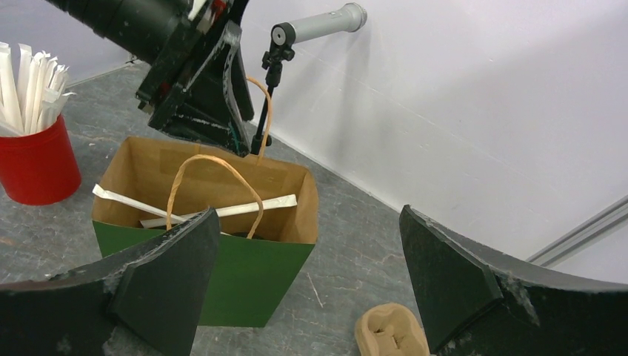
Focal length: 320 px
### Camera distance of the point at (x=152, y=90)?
About 22.3 cm from the camera.

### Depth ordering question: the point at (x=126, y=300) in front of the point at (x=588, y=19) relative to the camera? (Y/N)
Y.

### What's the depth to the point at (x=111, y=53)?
Close to 88.3 cm.

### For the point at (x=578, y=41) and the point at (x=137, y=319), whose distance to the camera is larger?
The point at (x=578, y=41), I'd say.

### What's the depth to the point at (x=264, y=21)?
I'd say 72.6 cm.

